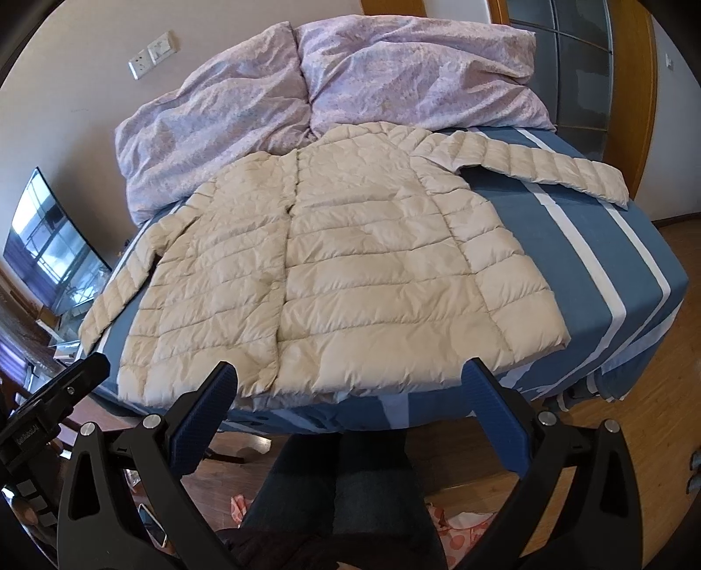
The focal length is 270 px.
viewer distance to pixel (x=424, y=390):
19.2 cm
distance from pixel (x=424, y=390) to pixel (x=462, y=263):
13.0 cm
pixel (x=210, y=335) → pixel (x=319, y=208) length:
21.0 cm
pixel (x=494, y=166)/pixel (x=430, y=301) farther from lens:
Pixel (x=494, y=166)
